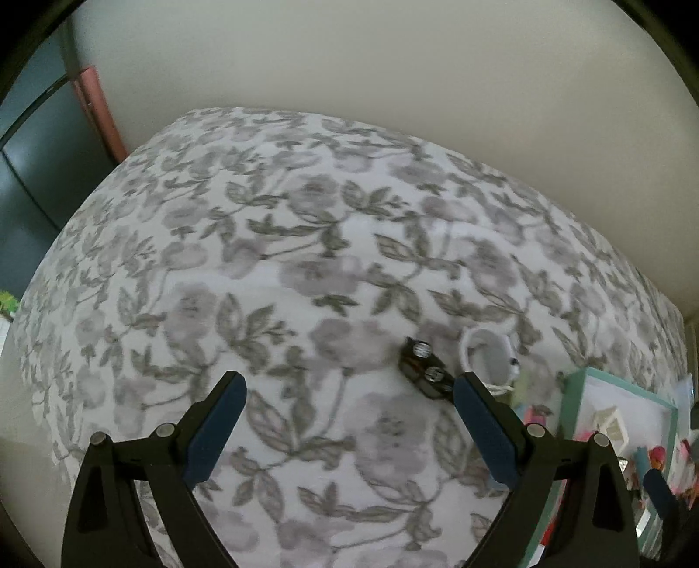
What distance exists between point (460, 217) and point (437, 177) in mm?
74

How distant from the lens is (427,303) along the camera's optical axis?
0.226 m

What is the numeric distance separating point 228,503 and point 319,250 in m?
0.240

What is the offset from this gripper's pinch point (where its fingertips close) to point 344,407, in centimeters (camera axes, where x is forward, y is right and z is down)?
(5.9, -0.2, 4.5)

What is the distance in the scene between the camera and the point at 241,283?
0.235m

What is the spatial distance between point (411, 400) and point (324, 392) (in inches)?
2.64

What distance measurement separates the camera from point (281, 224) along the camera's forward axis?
268 millimetres

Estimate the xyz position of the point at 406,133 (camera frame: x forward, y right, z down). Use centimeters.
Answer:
(37.2, 9.5, -27.3)

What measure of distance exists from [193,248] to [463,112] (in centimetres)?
40.8

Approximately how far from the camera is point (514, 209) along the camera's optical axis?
285 millimetres

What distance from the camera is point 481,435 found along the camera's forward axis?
0.263 feet

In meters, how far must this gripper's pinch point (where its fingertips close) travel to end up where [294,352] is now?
0.089

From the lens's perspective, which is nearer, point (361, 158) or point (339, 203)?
point (339, 203)

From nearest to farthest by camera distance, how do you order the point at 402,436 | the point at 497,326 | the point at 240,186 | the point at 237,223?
1. the point at 402,436
2. the point at 497,326
3. the point at 237,223
4. the point at 240,186

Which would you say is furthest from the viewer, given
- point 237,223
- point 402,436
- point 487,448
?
point 237,223

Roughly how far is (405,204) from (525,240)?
0.500ft

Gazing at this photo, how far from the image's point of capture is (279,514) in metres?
0.150

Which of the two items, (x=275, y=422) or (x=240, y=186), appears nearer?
(x=275, y=422)

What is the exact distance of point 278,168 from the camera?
0.315m

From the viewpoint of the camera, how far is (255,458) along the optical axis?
6.69 inches

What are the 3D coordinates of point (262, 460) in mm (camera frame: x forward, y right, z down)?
(169, -65, 120)

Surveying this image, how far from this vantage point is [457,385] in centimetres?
10.7

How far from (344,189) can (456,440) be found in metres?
0.278

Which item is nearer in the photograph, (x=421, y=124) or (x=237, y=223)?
(x=237, y=223)

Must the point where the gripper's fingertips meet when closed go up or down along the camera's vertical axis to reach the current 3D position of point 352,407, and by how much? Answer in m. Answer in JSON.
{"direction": "down", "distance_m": 0.045}

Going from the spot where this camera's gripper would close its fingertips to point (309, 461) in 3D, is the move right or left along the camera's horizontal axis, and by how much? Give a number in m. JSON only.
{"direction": "left", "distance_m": 0.029}

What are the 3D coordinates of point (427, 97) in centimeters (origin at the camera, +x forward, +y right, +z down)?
(30.6, 11.8, -30.6)
